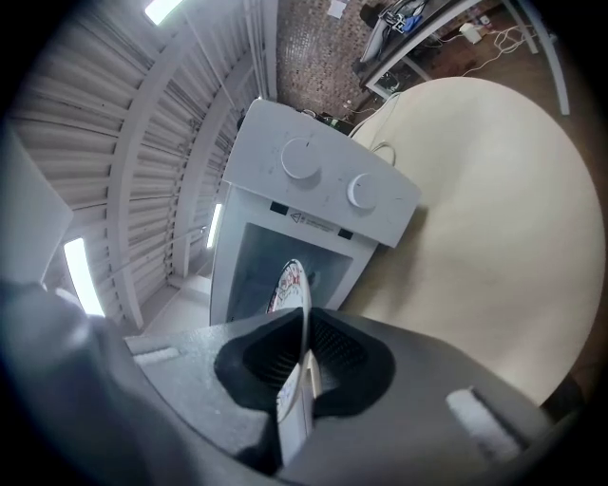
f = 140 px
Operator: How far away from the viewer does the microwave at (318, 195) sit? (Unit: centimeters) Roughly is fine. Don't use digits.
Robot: Fifteen centimetres.
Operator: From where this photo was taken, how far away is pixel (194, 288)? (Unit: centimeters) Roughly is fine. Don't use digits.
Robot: Two hundred fifty-six centimetres.
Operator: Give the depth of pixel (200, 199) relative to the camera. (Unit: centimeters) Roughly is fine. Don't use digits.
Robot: Three hundred centimetres.
